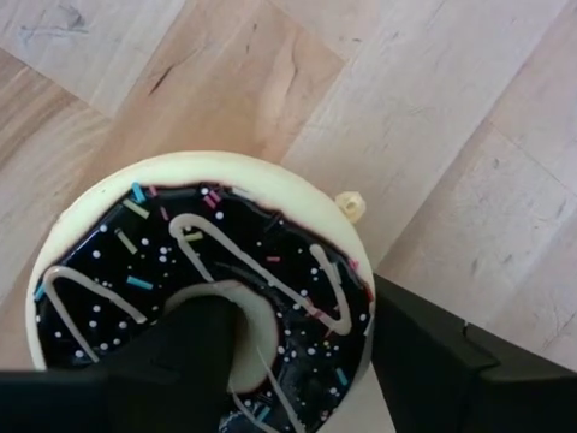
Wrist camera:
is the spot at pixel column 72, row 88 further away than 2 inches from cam yes
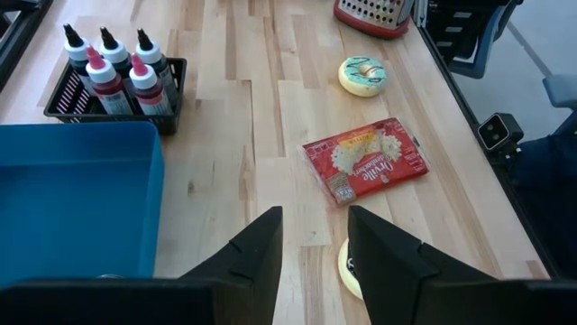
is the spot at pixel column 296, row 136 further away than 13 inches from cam yes
